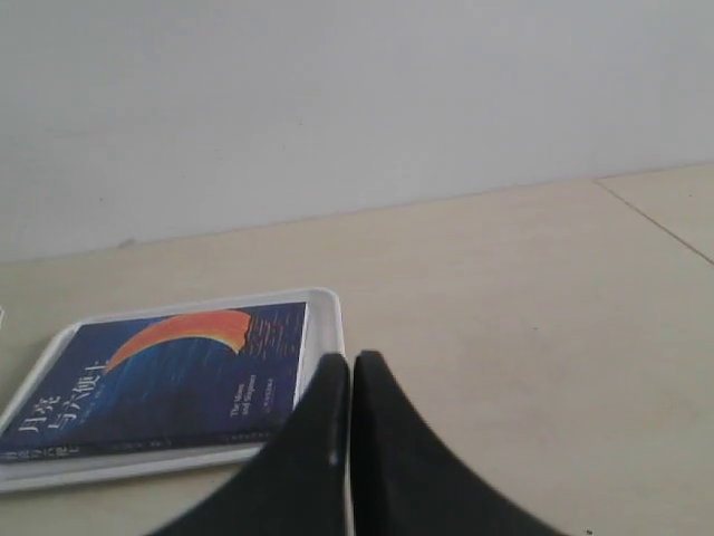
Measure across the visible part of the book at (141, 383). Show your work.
Real size: about 21.4 cm
Edge pixels: (33, 392), (299, 370)
Apparent size = sqrt((299 - 33)^2 + (392 - 370)^2) = 267 px
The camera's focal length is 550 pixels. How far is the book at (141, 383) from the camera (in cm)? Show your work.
Distance from the camera = focal length * real size / apparent size = 550 * 21.4 / 267 = 44.1 cm
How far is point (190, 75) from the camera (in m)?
0.602
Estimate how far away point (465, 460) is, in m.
0.343
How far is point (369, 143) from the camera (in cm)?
66.0
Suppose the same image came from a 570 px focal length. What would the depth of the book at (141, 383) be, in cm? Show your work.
Distance from the camera = focal length * real size / apparent size = 570 * 21.4 / 267 = 45.7 cm
